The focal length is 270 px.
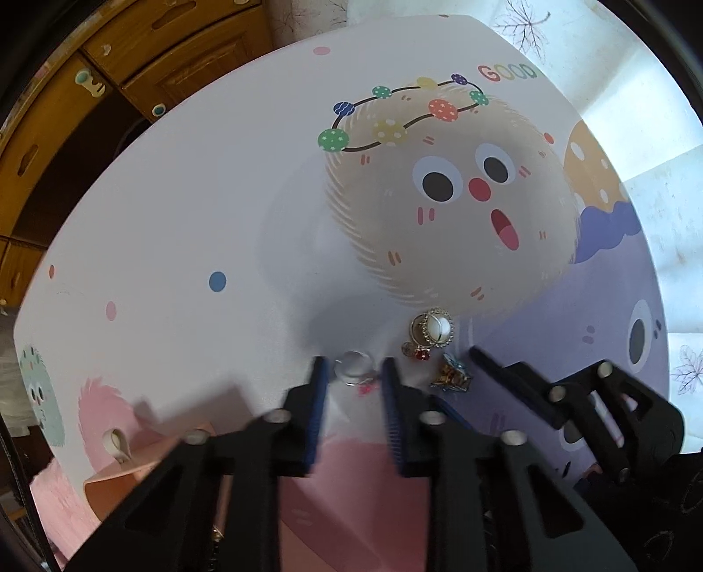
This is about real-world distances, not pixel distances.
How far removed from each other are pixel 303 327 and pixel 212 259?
2.39 inches

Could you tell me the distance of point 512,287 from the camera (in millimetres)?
131

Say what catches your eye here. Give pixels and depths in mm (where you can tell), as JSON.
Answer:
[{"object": "pearl ring", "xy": [432, 328]}, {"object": "blue-gold brooch", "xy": [453, 376], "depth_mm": 126}, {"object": "pink stone", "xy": [354, 372], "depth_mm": 128}]

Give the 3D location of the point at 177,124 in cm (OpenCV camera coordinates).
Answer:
(-12.1, -12.2, 13.1)

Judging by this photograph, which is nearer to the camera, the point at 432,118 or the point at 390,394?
the point at 390,394

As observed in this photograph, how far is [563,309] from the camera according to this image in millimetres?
132

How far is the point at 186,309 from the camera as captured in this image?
5.02 inches

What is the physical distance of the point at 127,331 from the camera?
0.126m

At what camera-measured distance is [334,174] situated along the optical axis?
0.132m

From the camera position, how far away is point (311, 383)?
0.101 m

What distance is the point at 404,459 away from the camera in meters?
0.068

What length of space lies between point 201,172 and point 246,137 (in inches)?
1.34

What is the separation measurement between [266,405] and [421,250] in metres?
0.112

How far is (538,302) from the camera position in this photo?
0.132 meters

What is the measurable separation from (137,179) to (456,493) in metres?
0.229

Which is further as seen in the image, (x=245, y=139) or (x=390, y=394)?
(x=245, y=139)

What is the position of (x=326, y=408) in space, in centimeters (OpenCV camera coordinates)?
(-1.2, 5.5, 12.7)
